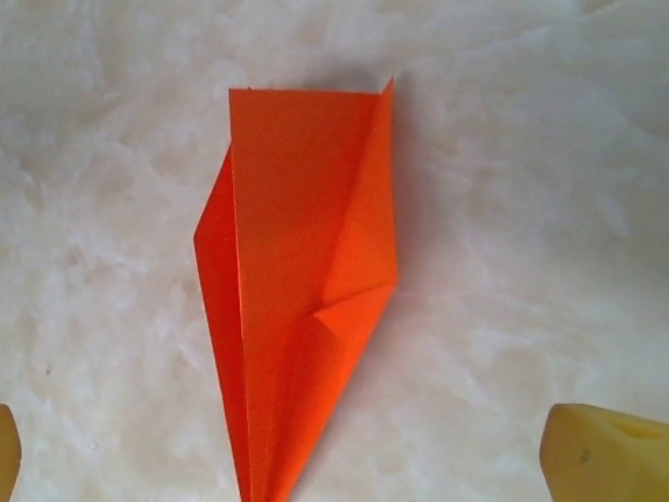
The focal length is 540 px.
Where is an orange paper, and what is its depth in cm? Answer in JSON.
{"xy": [294, 240], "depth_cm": 22.3}
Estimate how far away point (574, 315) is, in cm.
19.1
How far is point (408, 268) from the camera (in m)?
0.225
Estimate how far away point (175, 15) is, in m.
0.332
